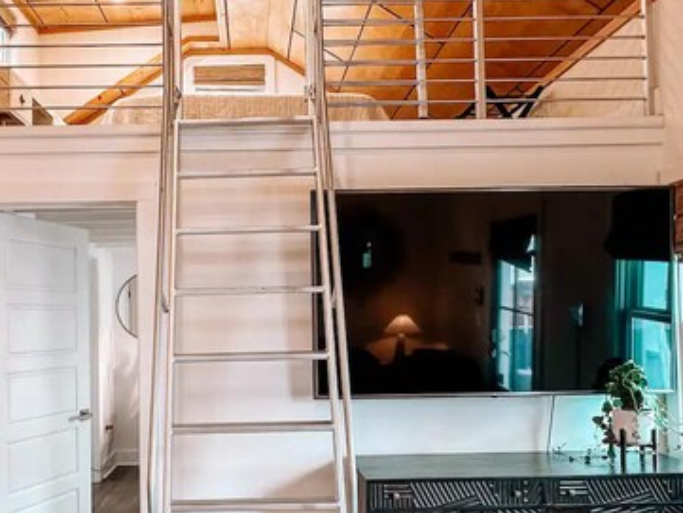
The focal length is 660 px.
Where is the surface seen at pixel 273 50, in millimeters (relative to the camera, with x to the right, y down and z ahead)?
(-772, -2255, 7427)

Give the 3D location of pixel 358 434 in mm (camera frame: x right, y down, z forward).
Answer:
(75, 854, 3162)

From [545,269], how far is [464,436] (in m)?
0.87

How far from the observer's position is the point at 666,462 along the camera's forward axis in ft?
9.82

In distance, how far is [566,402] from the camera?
3324 mm

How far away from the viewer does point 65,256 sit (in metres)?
3.81

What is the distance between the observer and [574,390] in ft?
10.1

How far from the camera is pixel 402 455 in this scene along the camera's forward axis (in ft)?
10.3

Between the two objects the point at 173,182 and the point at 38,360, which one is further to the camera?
the point at 38,360

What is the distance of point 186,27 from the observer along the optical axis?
277 inches

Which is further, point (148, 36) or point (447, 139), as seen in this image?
point (148, 36)

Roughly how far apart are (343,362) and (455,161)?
1450 millimetres

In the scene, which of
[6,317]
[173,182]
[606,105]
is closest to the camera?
[173,182]

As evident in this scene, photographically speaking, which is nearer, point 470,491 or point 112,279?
point 470,491

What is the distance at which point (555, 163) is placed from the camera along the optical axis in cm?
343

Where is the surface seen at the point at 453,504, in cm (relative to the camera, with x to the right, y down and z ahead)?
(44, 101, 270)

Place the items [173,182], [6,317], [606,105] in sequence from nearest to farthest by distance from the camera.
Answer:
[173,182] < [6,317] < [606,105]

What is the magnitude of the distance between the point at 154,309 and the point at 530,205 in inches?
70.3

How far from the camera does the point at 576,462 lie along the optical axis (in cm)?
302

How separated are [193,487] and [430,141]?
6.63 feet

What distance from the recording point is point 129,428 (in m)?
6.48

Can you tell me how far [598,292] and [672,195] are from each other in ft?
1.83

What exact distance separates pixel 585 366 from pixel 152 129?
2.29 m
